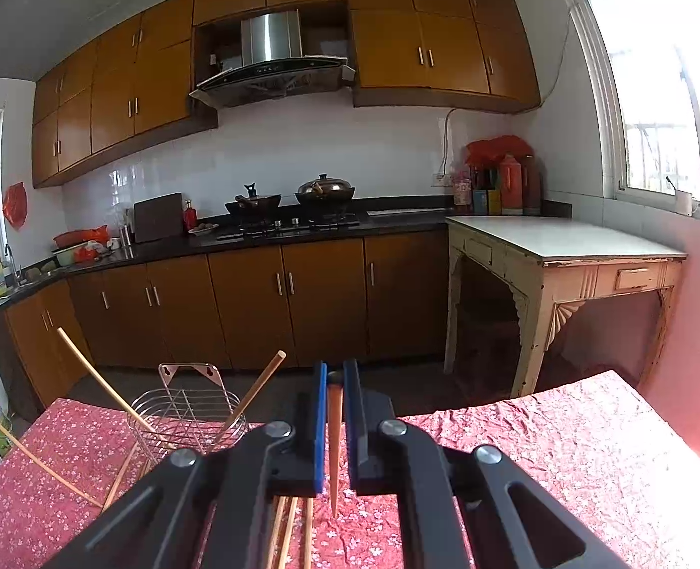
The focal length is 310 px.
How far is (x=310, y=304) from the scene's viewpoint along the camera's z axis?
1.484 m

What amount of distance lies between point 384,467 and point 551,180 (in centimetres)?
199.0

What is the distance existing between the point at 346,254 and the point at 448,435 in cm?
109.0

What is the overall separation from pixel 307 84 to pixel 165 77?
2.802 feet

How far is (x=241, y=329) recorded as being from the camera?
1514mm

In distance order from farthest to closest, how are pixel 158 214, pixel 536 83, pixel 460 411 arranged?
pixel 158 214 → pixel 536 83 → pixel 460 411

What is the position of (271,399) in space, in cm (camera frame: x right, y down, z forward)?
(-38.1, 56.7, 140.8)

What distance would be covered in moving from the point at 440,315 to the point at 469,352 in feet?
1.089

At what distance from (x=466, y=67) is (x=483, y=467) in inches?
73.59

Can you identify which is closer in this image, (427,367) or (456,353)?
(456,353)

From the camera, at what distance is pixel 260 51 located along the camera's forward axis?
1.293 metres

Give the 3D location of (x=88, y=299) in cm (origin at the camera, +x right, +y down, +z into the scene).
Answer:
(-164.0, 7.7, 142.0)

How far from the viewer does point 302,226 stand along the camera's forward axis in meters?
1.518

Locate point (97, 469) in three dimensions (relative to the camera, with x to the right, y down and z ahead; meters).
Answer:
(-0.392, 0.287, 0.289)

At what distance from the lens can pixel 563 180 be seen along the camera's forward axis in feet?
4.513

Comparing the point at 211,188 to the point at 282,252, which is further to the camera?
the point at 211,188

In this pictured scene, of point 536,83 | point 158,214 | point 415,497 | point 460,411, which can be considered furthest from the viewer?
point 158,214

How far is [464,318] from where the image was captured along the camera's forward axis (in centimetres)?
119.6

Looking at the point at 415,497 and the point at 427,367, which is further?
the point at 427,367

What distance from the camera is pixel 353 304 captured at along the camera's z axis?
149.4cm

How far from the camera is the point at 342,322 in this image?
5.000 feet

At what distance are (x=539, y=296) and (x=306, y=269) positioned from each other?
1.031 m

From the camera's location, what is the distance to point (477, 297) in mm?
1329
